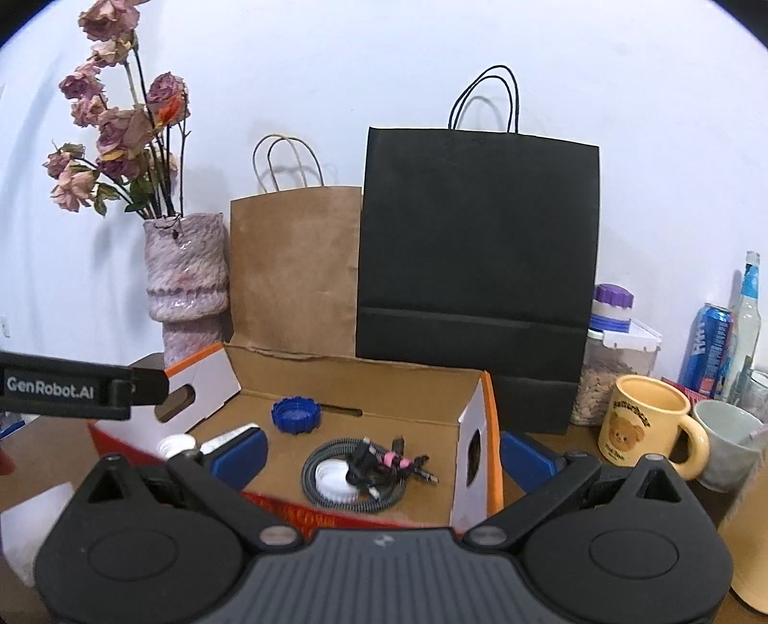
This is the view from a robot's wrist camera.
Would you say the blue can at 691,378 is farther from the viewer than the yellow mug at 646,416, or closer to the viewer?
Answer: farther
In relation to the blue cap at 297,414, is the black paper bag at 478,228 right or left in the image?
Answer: right
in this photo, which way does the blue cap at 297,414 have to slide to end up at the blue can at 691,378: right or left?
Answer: right
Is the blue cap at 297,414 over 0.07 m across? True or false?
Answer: false
